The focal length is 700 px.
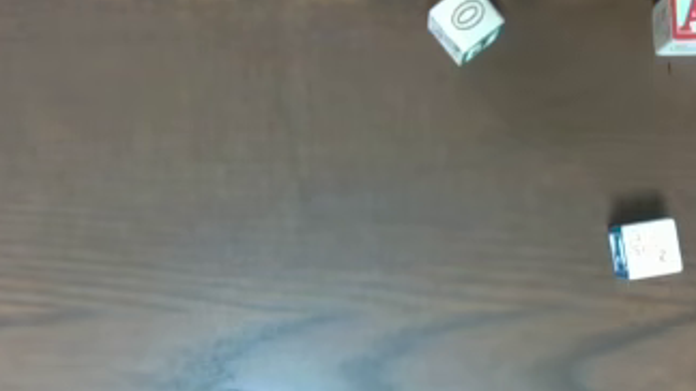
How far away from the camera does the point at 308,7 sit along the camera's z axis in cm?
42.1

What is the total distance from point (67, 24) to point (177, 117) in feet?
0.270

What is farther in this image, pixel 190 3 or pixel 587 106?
pixel 190 3

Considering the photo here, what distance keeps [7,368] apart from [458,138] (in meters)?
0.287

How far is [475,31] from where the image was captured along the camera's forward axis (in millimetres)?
379

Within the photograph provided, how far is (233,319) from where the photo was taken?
16.14 inches

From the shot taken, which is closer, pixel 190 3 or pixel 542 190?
pixel 542 190

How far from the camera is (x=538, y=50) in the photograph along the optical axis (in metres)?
0.406

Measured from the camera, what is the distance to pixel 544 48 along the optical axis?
0.406 metres

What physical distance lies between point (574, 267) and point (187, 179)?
229mm

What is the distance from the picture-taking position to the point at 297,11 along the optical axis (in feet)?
1.382

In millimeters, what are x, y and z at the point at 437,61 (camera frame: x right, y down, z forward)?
(53, -78, 411)

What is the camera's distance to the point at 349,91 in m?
0.414

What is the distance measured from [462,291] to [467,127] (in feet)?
0.313

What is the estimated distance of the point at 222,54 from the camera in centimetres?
42.3

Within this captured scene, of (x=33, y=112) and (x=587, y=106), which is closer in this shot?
(x=587, y=106)

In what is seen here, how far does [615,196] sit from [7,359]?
14.19 inches

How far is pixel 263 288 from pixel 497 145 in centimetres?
15.9

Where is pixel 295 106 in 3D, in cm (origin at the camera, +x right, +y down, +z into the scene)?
(-2.9, -5.1, 41.7)

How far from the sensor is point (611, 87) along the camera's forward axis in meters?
0.400

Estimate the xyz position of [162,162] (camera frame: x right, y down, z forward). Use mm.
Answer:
(-104, -18, 421)
